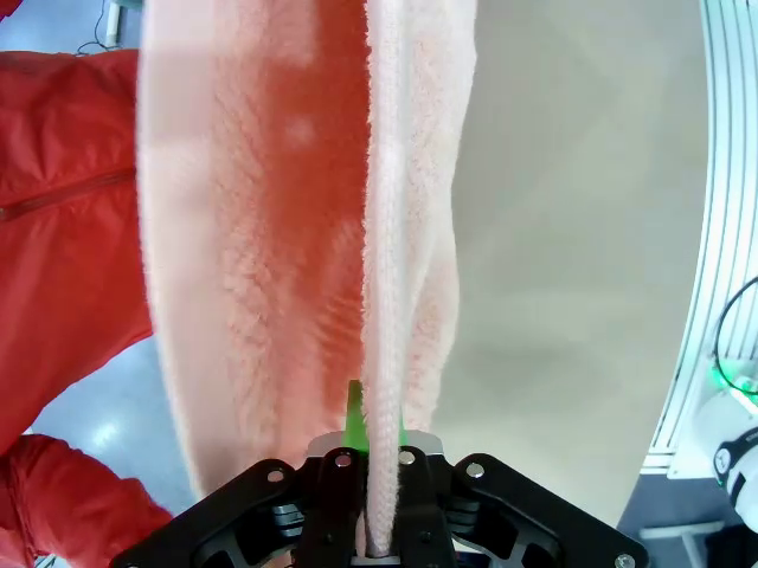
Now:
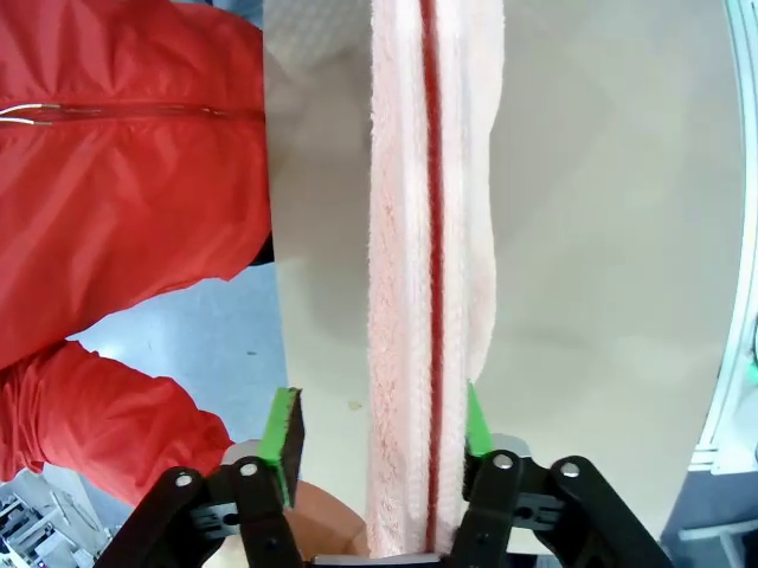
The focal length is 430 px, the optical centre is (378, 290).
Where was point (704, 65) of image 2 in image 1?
[670, 48]
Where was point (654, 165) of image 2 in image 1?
[608, 149]
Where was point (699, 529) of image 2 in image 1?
[660, 528]
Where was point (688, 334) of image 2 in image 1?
[641, 332]
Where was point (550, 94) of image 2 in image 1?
[497, 70]
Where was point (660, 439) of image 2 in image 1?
[608, 441]
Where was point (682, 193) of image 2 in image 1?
[639, 181]
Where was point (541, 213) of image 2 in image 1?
[482, 196]
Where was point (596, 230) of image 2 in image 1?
[541, 216]
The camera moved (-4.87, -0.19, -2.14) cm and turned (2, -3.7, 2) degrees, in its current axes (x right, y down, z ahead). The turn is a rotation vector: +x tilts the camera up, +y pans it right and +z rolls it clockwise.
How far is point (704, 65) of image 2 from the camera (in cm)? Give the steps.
In image 1: (670, 48)
Lens distortion: too large to triangulate
Depth by eye ~ 34.4 cm
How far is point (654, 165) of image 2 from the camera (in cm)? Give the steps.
In image 1: (608, 149)
Lens distortion: too large to triangulate
Depth by eye ~ 39.9 cm
